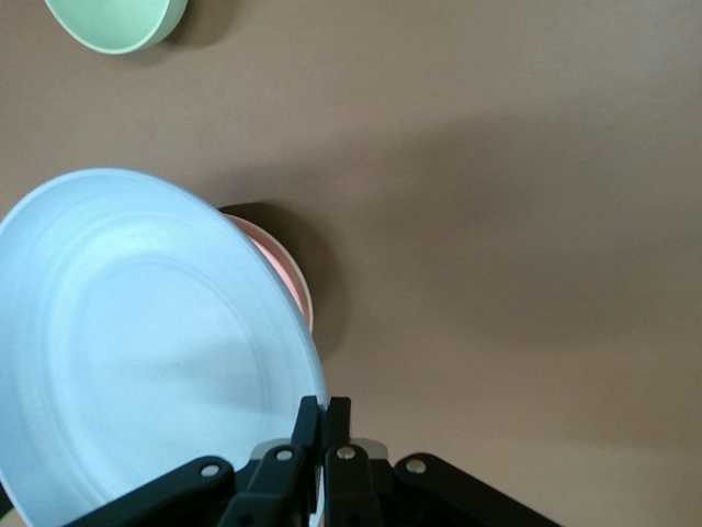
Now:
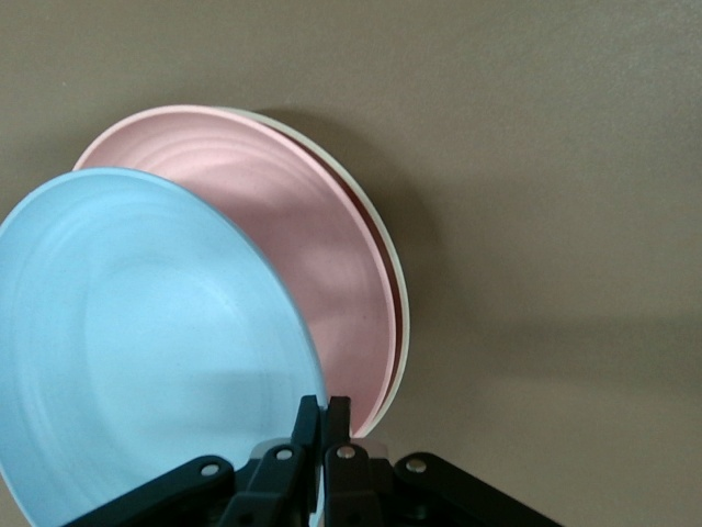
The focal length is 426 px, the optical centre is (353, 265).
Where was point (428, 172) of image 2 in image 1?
[319, 233]
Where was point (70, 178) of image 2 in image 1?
moved
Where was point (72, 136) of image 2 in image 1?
hidden
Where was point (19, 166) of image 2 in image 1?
hidden
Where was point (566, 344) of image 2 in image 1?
[388, 310]
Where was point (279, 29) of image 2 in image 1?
[243, 164]
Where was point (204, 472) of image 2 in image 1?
on the gripper
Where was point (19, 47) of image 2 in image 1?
[98, 161]
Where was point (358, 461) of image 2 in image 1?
on the gripper
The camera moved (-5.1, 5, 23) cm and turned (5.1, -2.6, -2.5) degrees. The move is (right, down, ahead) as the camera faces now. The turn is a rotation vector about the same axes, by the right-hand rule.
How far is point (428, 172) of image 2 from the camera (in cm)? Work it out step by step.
In image 1: (319, 233)
Lens distortion: small
Without the rotation = (319, 233) rotated by (-5.1, 2.6, 2.5) degrees = (339, 270)
Parallax in y = 270 - 172 = 98 px
Pixels from centre = 270 - 265 = 5 px
Depth = (focal length × move down - pixels from centre × move ahead) / parallax = (426 × 5 - 5 × 23) / 98 = (2130 - 115) / 98 = 2015 / 98 = 20.6 cm
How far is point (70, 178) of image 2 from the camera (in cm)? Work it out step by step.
In image 1: it moved, so can't triangulate
Depth ≈ 16.3 cm
